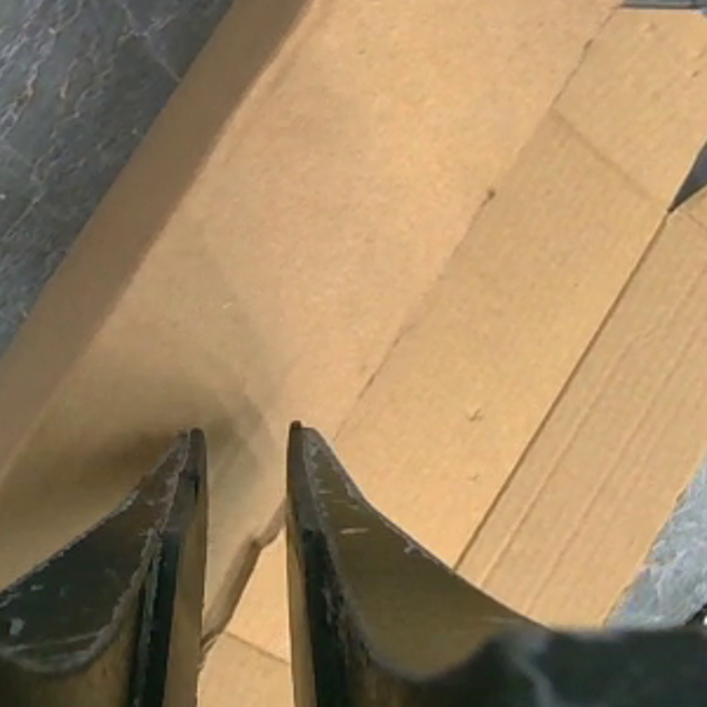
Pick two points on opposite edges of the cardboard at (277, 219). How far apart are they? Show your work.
Physical size ≈ 5.7 cm
Endpoints: (149, 137), (412, 306)
Apparent size = √((412 - 149)² + (306 - 137)²) = 313 px
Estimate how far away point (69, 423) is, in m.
0.145
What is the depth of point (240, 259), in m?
0.149
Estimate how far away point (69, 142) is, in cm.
22.2
